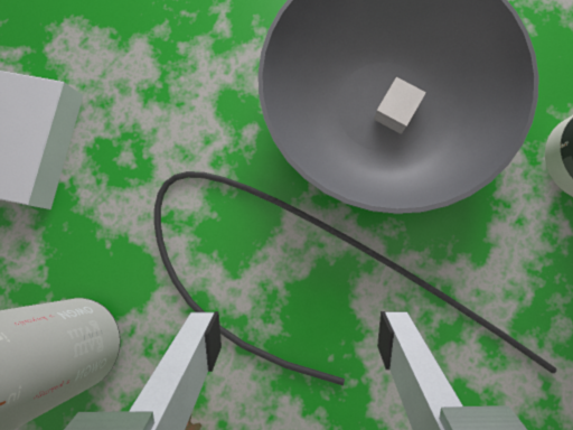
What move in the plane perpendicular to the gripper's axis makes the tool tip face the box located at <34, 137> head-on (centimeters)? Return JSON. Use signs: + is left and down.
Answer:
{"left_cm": 19.7, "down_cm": -8.8}
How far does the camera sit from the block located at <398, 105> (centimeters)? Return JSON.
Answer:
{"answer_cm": 22.0}
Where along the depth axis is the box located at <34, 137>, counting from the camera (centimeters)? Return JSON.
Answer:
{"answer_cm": 22.3}
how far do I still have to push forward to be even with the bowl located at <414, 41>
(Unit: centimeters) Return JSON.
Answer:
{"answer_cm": 14.3}
